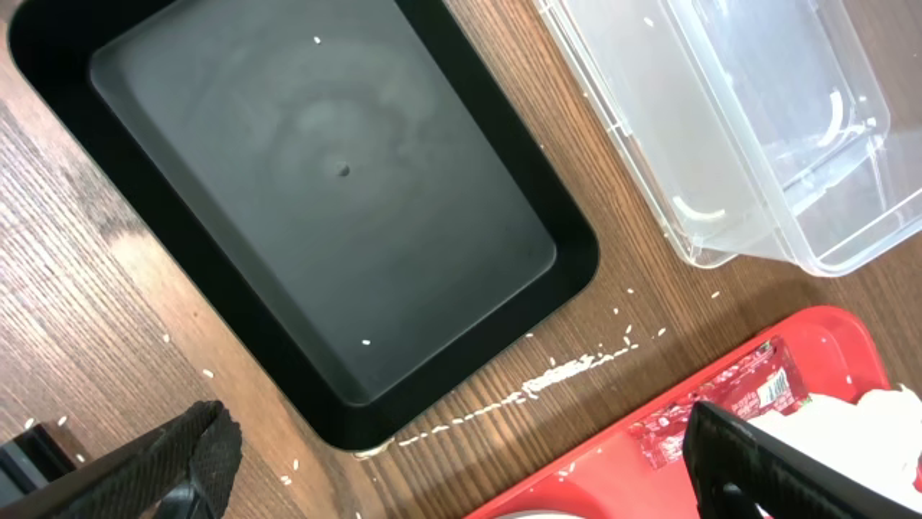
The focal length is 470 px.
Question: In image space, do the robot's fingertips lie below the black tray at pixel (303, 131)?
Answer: yes

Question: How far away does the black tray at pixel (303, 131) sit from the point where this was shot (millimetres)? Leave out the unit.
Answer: 275

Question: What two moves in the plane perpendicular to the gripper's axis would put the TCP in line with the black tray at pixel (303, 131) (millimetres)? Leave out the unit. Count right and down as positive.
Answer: [-94, -19]

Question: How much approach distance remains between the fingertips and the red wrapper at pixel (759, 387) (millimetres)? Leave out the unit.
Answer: 185

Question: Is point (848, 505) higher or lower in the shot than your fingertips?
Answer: lower

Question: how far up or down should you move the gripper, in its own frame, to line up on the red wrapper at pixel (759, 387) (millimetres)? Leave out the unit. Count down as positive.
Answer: 153

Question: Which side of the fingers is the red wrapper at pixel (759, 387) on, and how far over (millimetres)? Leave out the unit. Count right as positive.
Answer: 211

